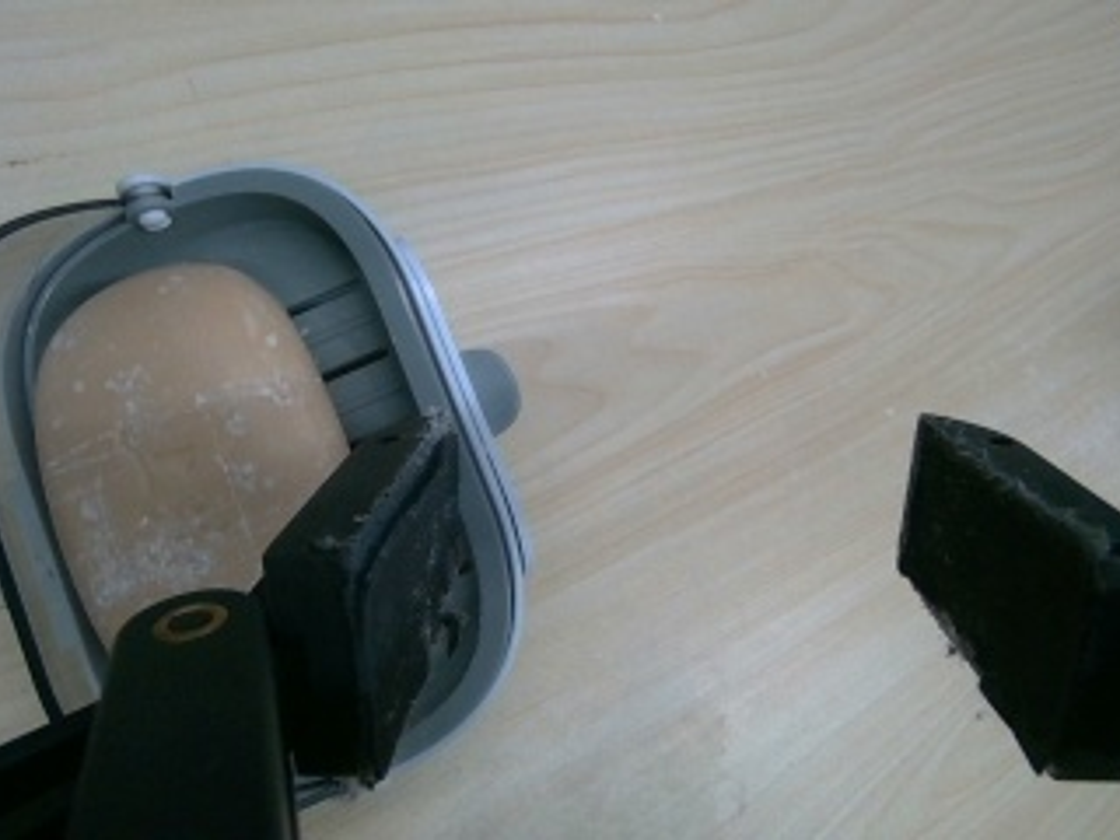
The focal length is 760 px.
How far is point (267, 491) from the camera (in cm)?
13.8
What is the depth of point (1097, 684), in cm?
6.9
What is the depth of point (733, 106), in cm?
30.2
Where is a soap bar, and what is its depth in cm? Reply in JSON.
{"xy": [190, 446], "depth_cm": 13.8}
